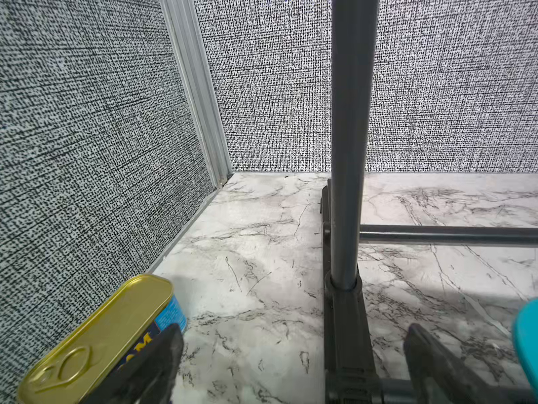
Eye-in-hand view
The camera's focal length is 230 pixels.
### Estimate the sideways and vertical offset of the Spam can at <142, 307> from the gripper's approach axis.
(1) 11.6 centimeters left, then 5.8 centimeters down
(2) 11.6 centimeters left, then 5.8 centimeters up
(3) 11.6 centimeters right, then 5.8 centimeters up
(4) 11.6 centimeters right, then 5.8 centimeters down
1

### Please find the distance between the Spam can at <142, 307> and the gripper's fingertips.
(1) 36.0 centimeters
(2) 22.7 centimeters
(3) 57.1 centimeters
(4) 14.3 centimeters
4

